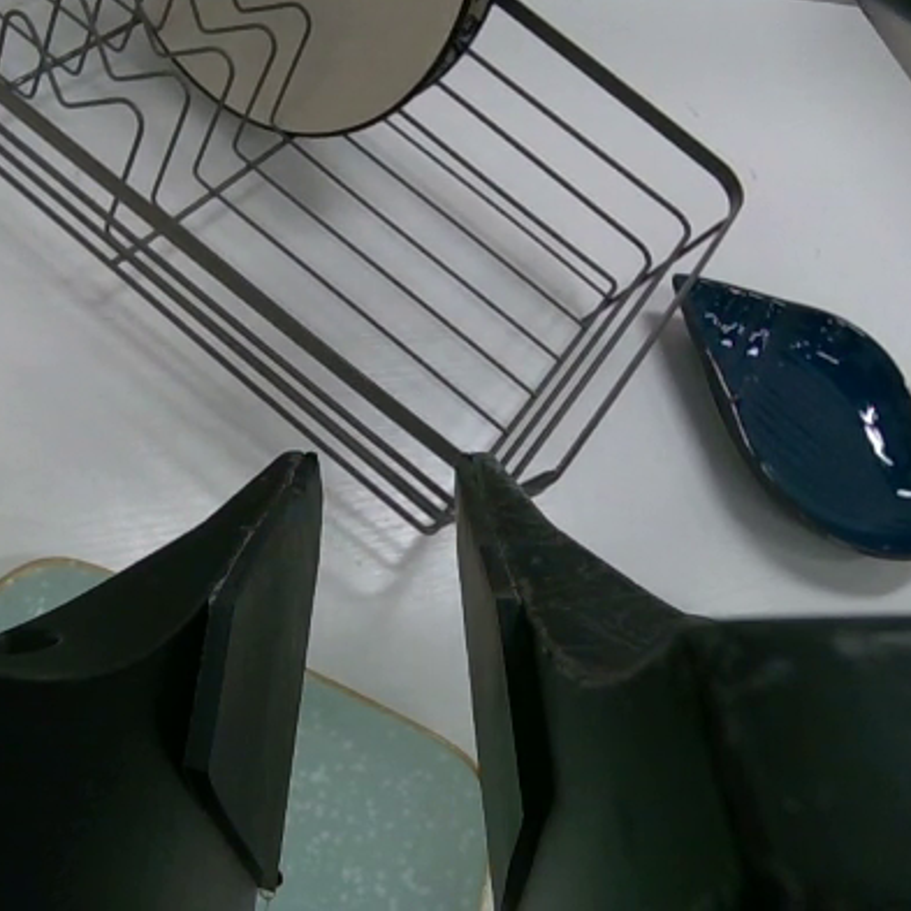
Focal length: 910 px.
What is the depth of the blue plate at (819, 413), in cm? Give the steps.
Real span ≈ 17.0 cm
Edge pixels: (748, 290), (909, 559)
Span in the image = √((909 - 748)² + (559 - 290)²) = 313 px
Depth = focal length × real span / span in the image = 910 × 17.0 / 313 = 49.4 cm
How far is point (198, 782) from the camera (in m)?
0.068
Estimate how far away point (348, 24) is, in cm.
44.2
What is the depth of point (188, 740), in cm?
6.6
